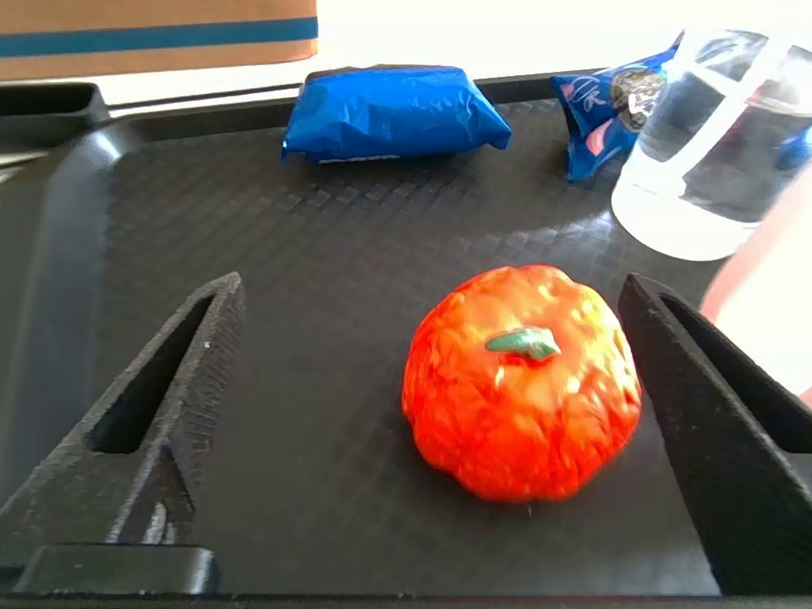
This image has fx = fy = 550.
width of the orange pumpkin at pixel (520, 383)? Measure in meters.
About 0.078 m across.
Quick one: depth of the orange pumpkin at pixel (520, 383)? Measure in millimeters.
Somewhere near 158 mm.
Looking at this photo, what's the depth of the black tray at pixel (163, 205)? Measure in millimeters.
Somewhere near 269 mm.
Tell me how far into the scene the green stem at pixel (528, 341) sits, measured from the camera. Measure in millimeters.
158 mm from the camera.
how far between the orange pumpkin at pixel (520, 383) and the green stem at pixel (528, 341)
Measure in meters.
Close to 0.012 m.
